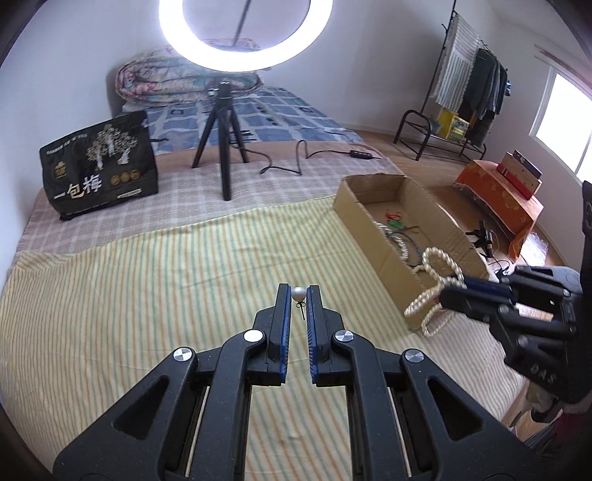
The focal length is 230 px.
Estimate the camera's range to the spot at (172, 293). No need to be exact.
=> about 9 in
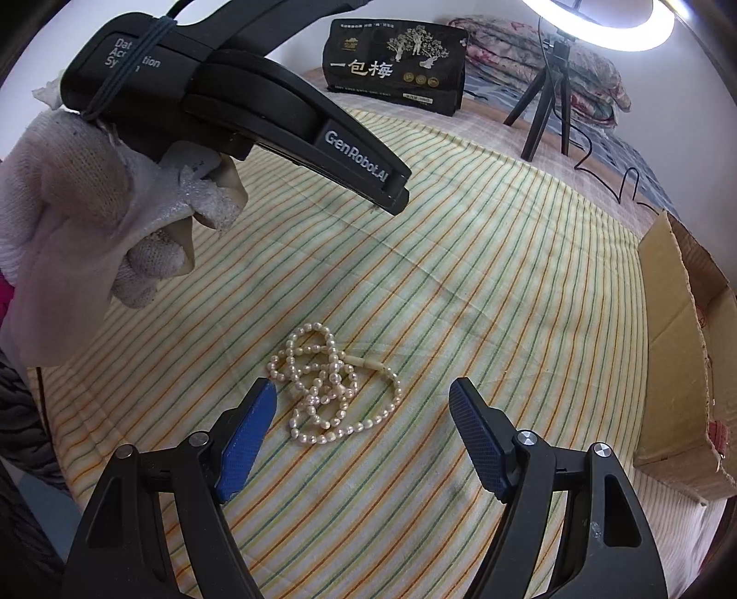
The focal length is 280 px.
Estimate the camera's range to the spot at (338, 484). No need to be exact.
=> about 4 in
